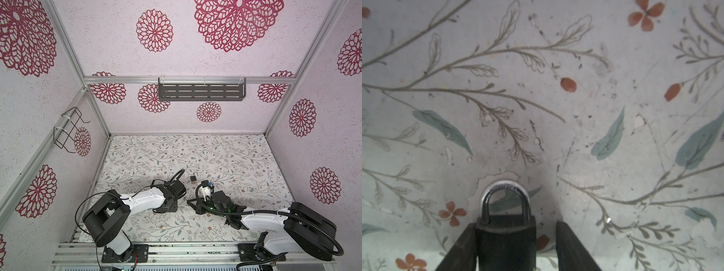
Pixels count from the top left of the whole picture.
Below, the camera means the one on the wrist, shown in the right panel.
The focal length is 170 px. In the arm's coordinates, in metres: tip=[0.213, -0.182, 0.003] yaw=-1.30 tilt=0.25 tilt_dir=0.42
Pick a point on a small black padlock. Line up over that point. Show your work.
Small black padlock: at (505, 247)
Spot straight below the gripper: (517, 233)
Error right in the picture ≈ -0.006 m
Error up in the picture ≈ 0.002 m
Picture right, in the arm's axes = (cos(yaw), sin(yaw)) = (cos(-1.30), sin(-1.30)) = (0.267, -0.964)
Picture up, in the arm's axes = (-sin(yaw), cos(yaw)) = (0.964, 0.267)
Move = error right * picture right + error up * picture up = -0.006 * (0.267, -0.964) + 0.002 * (0.964, 0.267) = (0.000, 0.006) m
Target = tip + move = (0.213, -0.182) + (0.000, 0.006) = (0.213, -0.176) m
Distance to move = sqrt(0.000^2 + 0.006^2) = 0.006 m
Already lined up (within 0.02 m)? 0.006 < 0.02, so yes
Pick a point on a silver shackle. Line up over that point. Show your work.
Silver shackle: at (504, 193)
Spot straight below the gripper: (517, 233)
Error right in the picture ≈ -0.007 m
Error up in the picture ≈ 0.022 m
Picture right, in the arm's axes = (cos(yaw), sin(yaw)) = (cos(-1.30), sin(-1.30)) = (0.267, -0.964)
Picture up, in the arm's axes = (-sin(yaw), cos(yaw)) = (0.964, 0.267)
Move = error right * picture right + error up * picture up = -0.007 * (0.267, -0.964) + 0.022 * (0.964, 0.267) = (0.019, 0.013) m
Target = tip + move = (0.213, -0.182) + (0.019, 0.013) = (0.232, -0.169) m
Distance to move = sqrt(0.019^2 + 0.013^2) = 0.023 m
Already lined up (within 0.02 m)? 0.023 >= 0.02, so no
